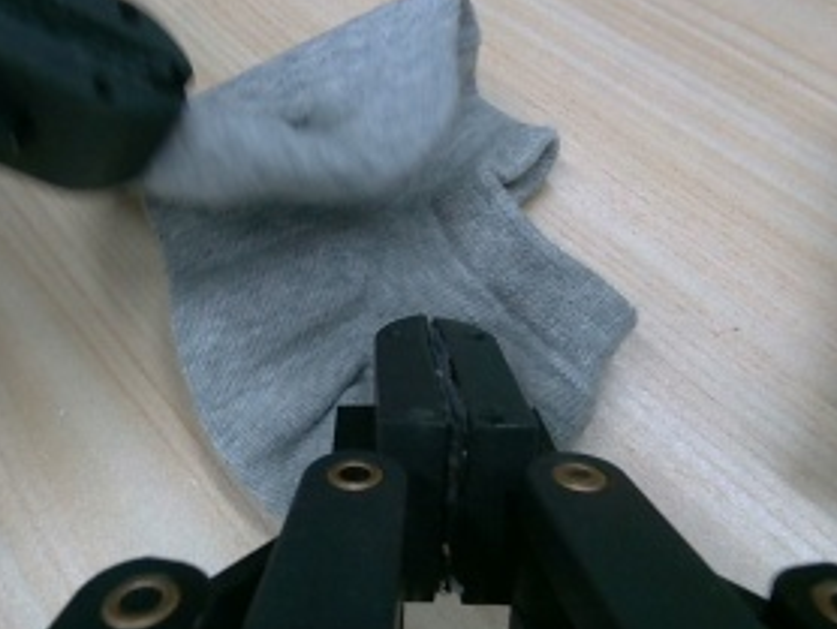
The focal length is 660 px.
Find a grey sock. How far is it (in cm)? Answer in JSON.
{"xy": [344, 176], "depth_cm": 10.1}
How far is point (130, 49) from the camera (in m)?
0.094
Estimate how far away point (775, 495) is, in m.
0.106
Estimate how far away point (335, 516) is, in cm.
6.3
